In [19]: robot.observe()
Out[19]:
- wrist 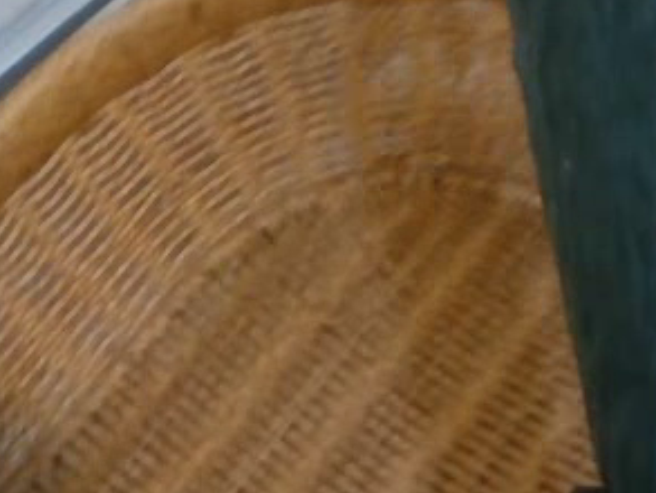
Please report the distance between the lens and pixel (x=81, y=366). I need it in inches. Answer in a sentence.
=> Its depth is about 17.5 in.
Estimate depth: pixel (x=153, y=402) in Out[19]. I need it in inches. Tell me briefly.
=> 17.3 in or so.
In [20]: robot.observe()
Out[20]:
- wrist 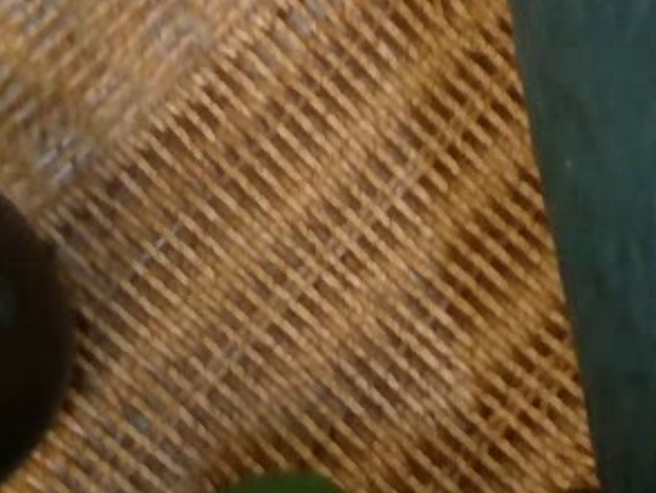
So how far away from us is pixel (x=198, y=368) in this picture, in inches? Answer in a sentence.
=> The depth is 12.7 in.
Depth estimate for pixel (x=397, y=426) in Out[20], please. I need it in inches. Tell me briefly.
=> Depth: 12.1 in.
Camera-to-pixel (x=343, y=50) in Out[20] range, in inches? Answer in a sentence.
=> Pixel (x=343, y=50) in Out[20] sits about 13.5 in away.
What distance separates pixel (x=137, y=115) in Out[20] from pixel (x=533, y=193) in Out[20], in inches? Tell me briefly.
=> Roughly 3.9 in.
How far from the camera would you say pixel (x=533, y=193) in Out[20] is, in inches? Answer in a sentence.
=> I'd estimate 12.6 in.
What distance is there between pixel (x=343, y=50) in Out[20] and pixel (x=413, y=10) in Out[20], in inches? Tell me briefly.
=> Approximately 0.8 in.
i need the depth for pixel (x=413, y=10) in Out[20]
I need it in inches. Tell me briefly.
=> Roughly 13.5 in.
